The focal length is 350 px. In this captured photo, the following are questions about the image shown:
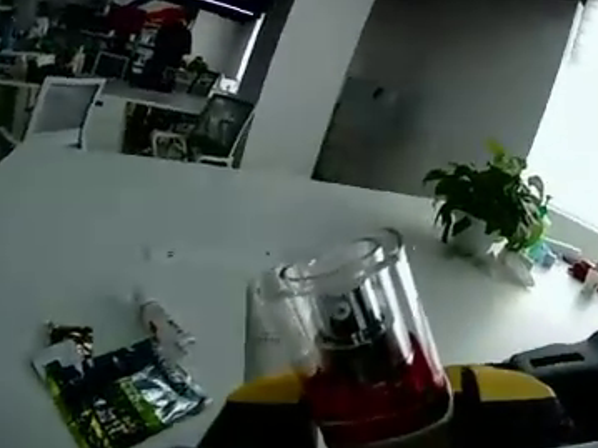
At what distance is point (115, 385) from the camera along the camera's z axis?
30.7 cm

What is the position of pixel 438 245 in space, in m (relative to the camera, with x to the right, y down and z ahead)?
(0.417, 0.068, 0.994)

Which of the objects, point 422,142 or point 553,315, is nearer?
point 553,315

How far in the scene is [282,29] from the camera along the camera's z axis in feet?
8.57

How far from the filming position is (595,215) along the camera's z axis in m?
1.69

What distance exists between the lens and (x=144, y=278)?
1.642ft

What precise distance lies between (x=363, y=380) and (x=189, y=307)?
43.6 cm

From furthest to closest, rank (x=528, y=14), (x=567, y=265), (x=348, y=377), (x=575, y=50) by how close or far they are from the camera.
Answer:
1. (x=528, y=14)
2. (x=575, y=50)
3. (x=567, y=265)
4. (x=348, y=377)

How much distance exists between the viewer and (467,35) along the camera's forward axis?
261.9 cm

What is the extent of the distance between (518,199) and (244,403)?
990 mm

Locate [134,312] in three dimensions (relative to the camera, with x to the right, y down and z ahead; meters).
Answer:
(-0.229, 0.116, 0.428)

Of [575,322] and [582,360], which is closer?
[582,360]

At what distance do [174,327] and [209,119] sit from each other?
2.04 meters

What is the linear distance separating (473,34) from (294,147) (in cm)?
196.7

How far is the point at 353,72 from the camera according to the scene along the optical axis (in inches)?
152.71

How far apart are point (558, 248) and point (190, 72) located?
3.68 metres

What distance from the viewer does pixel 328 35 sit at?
2773 millimetres

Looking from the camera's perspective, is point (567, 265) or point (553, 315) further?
point (567, 265)

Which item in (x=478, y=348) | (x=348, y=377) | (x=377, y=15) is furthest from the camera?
(x=377, y=15)

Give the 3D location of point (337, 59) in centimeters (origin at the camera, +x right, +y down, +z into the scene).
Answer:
(28.3, -147.3, 290.6)

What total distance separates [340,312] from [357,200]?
3.890 feet

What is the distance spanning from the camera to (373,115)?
3392 millimetres

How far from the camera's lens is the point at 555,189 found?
6.458 feet
